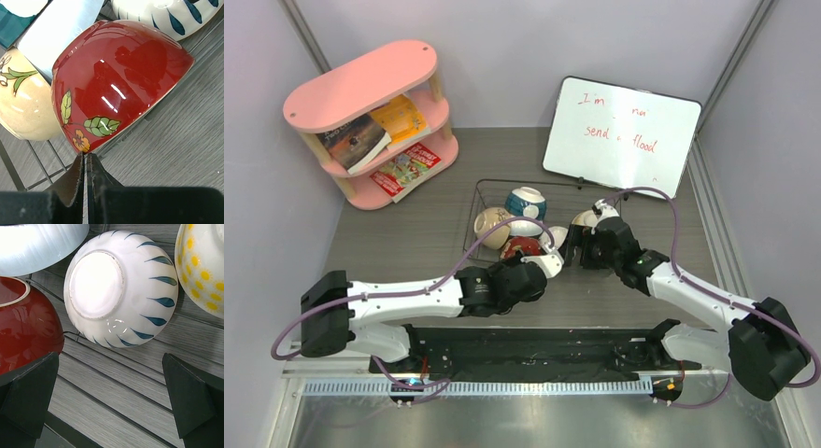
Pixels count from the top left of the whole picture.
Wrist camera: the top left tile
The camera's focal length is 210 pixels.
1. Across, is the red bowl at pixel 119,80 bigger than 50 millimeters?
Yes
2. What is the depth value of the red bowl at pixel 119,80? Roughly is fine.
Approx. 12 centimeters
